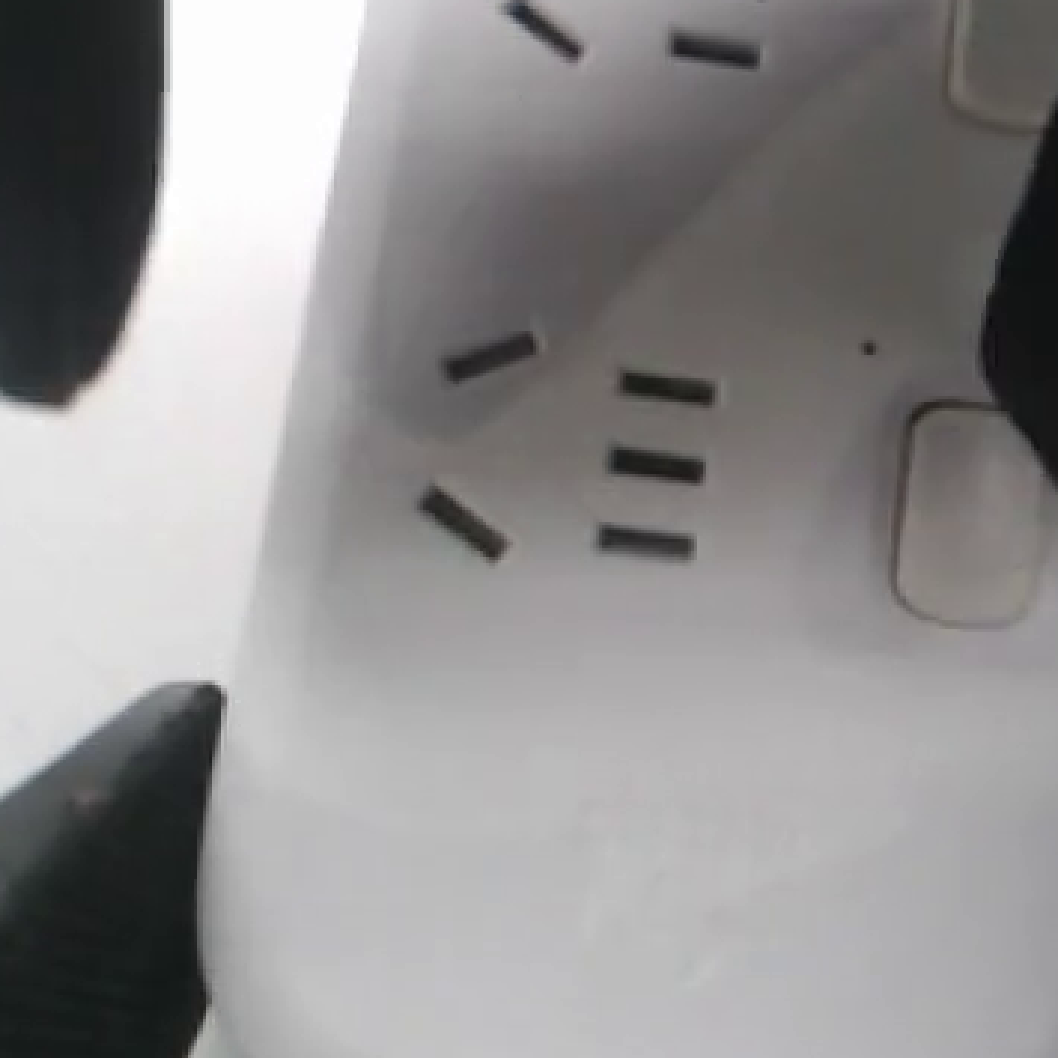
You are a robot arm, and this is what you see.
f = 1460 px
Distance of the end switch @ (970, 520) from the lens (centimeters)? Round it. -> About 11 cm.
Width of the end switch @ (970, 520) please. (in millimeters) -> About 12 mm.
